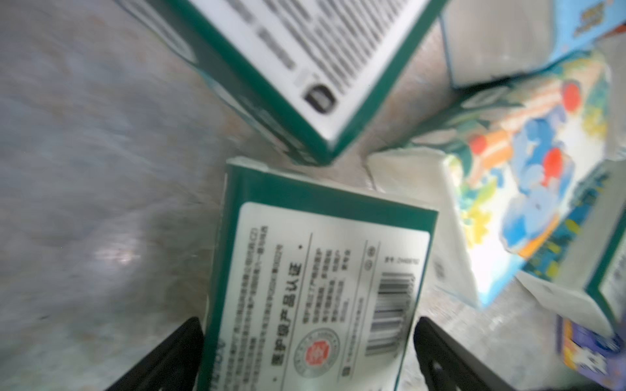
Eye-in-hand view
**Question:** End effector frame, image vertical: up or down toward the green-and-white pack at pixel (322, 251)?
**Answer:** Up.

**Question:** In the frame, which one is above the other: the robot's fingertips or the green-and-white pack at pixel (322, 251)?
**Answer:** The green-and-white pack at pixel (322, 251).

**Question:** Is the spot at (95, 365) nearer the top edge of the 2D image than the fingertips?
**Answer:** No.

